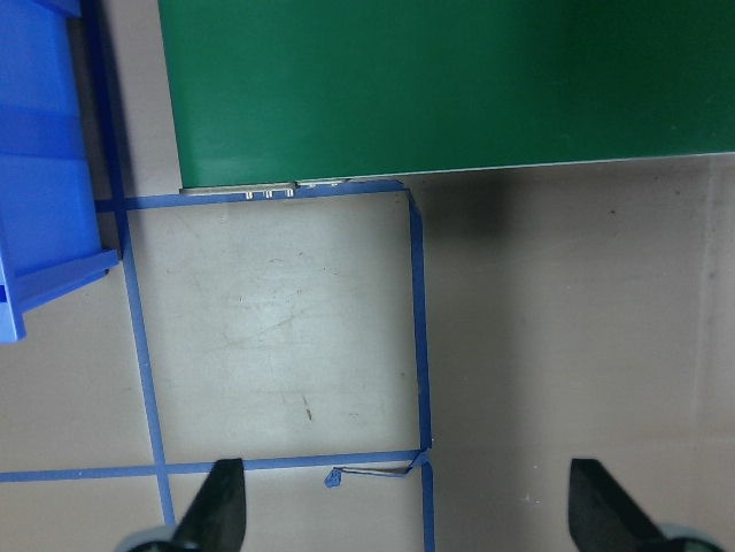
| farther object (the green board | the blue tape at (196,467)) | The blue tape |
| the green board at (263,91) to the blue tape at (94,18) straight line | 17 centimeters |
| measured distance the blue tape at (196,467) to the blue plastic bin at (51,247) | 23 centimeters |
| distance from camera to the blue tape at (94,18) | 41 centimeters |
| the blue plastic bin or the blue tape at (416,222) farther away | The blue tape |
